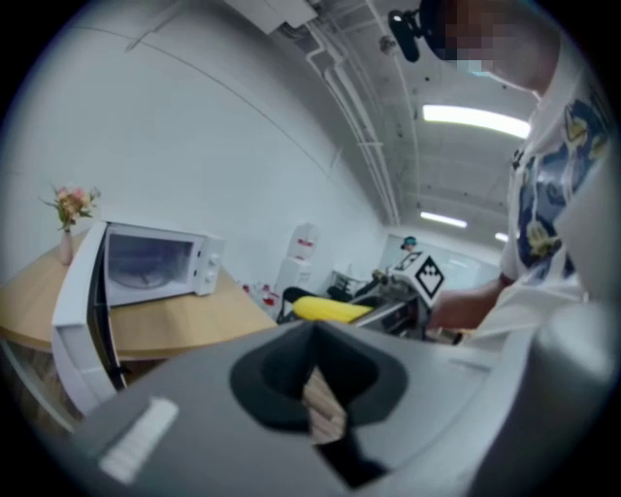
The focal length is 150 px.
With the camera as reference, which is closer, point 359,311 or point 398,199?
point 359,311

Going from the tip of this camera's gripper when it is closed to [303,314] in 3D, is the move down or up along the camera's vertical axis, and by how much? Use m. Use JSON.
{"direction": "down", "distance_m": 0.040}

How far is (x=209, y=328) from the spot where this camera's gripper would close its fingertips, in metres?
0.462

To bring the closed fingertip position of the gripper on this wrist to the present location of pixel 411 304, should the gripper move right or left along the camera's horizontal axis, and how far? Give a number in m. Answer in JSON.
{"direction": "right", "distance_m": 0.139}

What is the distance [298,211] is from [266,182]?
572mm

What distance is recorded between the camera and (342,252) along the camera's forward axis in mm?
3008

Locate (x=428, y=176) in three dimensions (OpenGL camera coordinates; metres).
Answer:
(2.938, 1.835, -2.874)

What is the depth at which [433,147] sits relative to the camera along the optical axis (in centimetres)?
204.2

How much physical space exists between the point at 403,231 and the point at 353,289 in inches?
128.56

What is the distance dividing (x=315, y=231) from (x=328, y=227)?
0.659m

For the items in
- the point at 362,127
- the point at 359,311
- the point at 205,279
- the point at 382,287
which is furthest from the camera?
the point at 362,127

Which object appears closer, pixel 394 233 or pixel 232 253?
pixel 232 253

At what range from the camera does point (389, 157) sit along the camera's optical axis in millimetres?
2598

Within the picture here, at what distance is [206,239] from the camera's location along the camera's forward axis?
0.477m

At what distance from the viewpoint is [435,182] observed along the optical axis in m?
2.957

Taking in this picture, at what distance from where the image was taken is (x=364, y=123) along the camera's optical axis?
4.948 ft

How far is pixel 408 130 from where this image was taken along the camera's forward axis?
2009 millimetres

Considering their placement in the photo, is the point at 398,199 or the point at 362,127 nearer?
the point at 362,127

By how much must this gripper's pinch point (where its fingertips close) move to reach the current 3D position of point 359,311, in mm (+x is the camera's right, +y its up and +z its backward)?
(64, -41, -94)

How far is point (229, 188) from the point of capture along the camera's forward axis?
1.117 m

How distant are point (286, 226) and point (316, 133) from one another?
1.333m

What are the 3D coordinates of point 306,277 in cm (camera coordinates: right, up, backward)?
(-7.2, -36.5, -184.9)

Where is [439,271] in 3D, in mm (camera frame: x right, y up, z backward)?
(203, -36, -188)

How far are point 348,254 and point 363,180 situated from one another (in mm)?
1691

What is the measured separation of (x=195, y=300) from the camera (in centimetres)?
45.9

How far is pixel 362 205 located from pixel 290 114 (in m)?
2.380

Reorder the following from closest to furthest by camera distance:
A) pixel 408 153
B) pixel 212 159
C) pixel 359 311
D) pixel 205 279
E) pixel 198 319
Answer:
1. pixel 359 311
2. pixel 198 319
3. pixel 205 279
4. pixel 212 159
5. pixel 408 153
